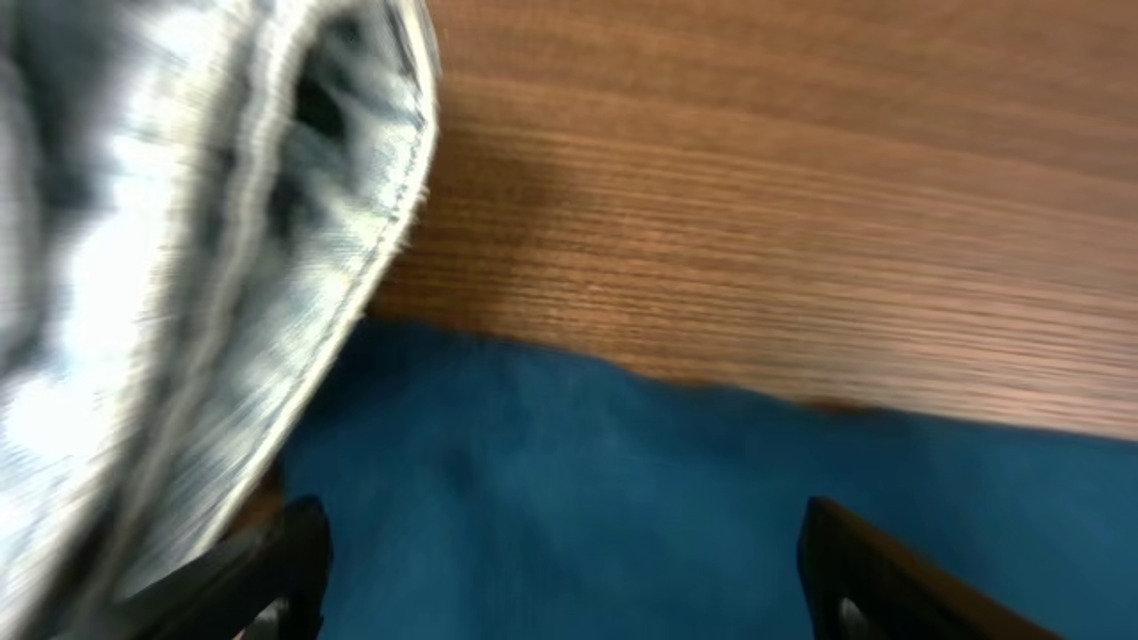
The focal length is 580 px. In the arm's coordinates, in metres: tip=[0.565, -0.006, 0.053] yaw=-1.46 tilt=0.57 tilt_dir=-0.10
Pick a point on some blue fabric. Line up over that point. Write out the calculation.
Blue fabric: at (562, 496)
Spot straight below the gripper: (536, 469)
Error right in the picture ≈ 0.007 m
Error up in the picture ≈ -0.007 m
Picture right, in the arm's axes = (cos(yaw), sin(yaw)) = (cos(-1.46), sin(-1.46)) = (0.111, -0.994)
Picture up, in the arm's axes = (-sin(yaw), cos(yaw)) = (0.994, 0.111)
Move = error right × picture right + error up × picture up = 0.007 × (0.111, -0.994) + (-0.007) × (0.994, 0.111) = (-0.006, -0.008) m
New position = tip + move = (0.565, -0.006) + (-0.006, -0.008) = (0.559, -0.014) m
Length of the move = √((-0.006)² + (-0.008)²) = 0.010 m
Lined up already (within 0.02 m)? 0.010 < 0.02, so yes
